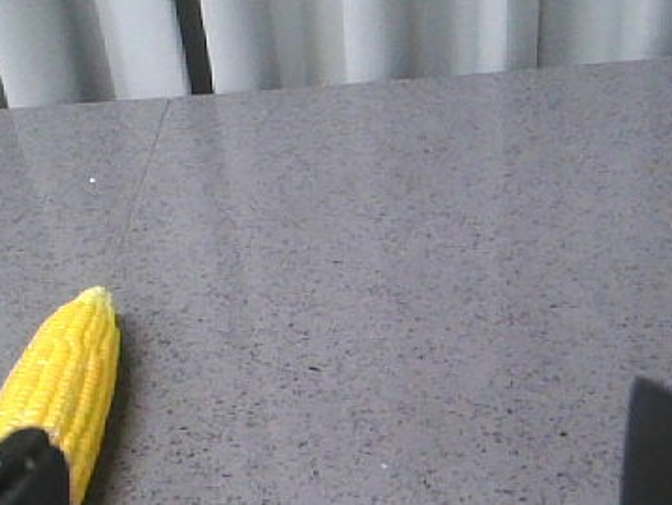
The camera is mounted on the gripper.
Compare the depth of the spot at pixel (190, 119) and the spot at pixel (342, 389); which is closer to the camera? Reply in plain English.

It looks like the spot at pixel (342, 389) is nearer.

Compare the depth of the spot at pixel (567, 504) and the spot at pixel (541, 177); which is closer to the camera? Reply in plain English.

It looks like the spot at pixel (567, 504) is nearer.

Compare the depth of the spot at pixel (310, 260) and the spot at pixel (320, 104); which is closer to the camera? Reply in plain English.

It looks like the spot at pixel (310, 260) is nearer.

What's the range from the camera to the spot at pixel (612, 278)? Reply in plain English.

It's roughly 516 millimeters from the lens.

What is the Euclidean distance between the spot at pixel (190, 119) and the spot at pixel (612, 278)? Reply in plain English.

About 367 millimeters apart.

